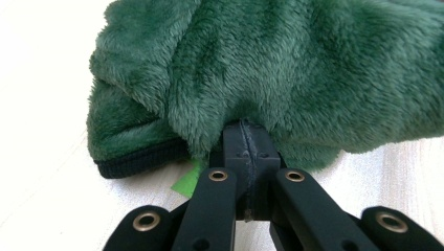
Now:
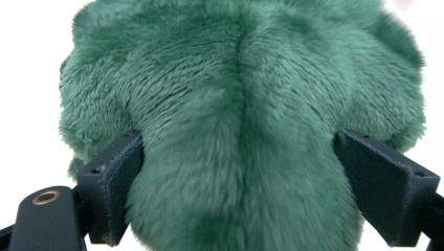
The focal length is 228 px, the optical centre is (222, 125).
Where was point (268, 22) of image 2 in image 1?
out of view
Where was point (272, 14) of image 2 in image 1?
out of view
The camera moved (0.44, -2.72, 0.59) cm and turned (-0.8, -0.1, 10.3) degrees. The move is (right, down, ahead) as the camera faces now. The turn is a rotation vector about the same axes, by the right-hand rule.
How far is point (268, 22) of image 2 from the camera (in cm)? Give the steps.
In image 1: out of view, so can't triangulate
Estimated depth ~ 9.3 cm
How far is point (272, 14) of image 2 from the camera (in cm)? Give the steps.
In image 1: out of view, so can't triangulate
Estimated depth ~ 9.4 cm
